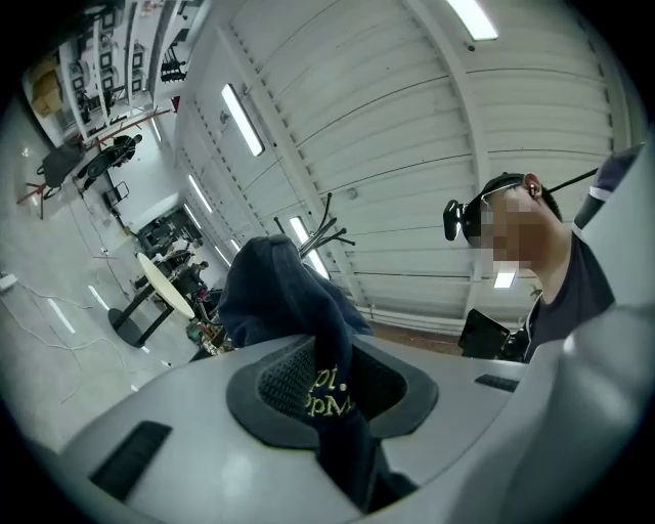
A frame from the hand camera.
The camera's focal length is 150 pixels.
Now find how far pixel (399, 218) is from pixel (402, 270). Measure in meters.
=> 0.84
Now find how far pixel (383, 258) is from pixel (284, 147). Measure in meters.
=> 1.99
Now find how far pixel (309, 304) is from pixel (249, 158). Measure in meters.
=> 3.03
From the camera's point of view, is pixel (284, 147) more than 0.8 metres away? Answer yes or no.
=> yes
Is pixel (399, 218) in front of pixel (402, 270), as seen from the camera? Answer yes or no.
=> yes
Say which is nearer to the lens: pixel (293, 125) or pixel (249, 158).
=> pixel (293, 125)
